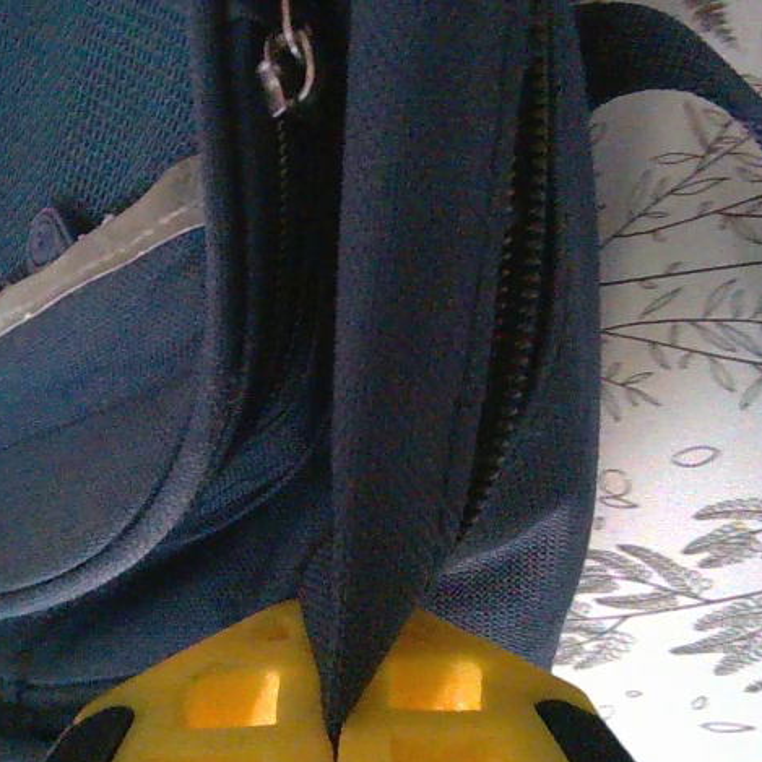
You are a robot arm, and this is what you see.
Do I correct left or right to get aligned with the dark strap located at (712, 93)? Right
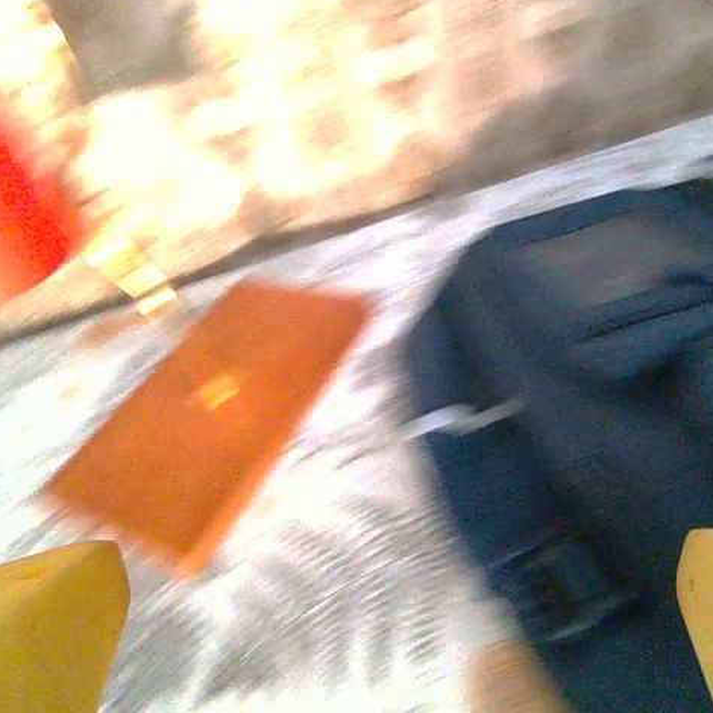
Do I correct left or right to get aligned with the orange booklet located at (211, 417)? Left
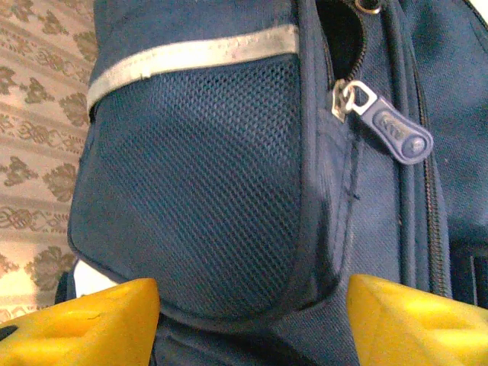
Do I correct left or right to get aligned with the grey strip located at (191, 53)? Left
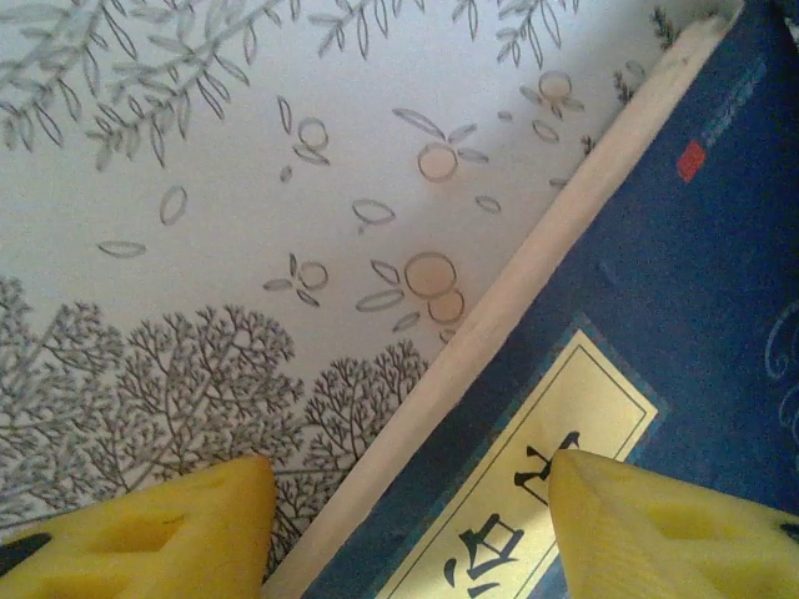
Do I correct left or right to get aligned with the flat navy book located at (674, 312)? Right
